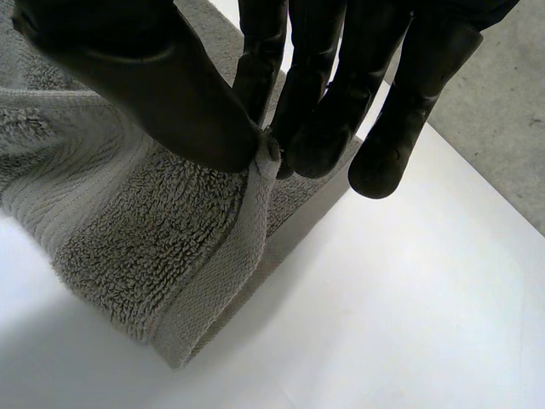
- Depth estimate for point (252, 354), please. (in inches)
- about 7.2 inches
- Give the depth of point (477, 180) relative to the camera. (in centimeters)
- about 52.9 centimeters
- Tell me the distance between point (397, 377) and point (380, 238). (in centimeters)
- about 11.0 centimeters
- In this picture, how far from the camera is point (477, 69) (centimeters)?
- about 51.7 centimeters
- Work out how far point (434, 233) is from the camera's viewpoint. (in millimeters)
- about 342 millimeters
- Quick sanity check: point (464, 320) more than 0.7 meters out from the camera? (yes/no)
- no
